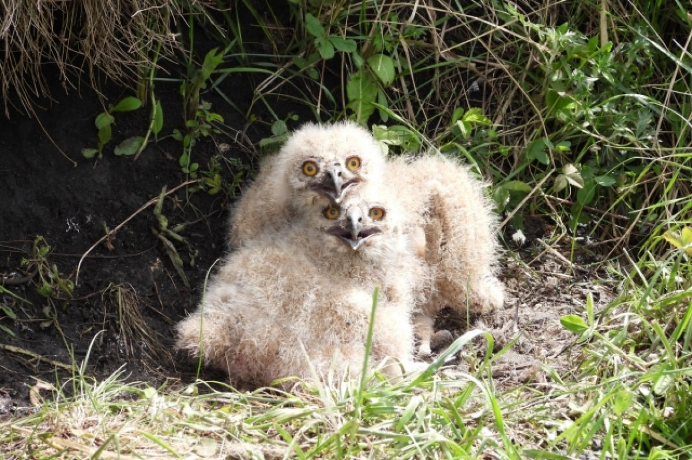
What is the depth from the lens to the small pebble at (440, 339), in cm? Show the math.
Edges: (431, 340), (453, 340)
Physical span parallel to the image plane ≈ 12.4 cm
Apparent span = 453 - 431 = 22 px
Focal length ≈ 910 px
Depth = focal length * physical span / apparent span = 910 * 12.4 / 22 = 512.9 cm
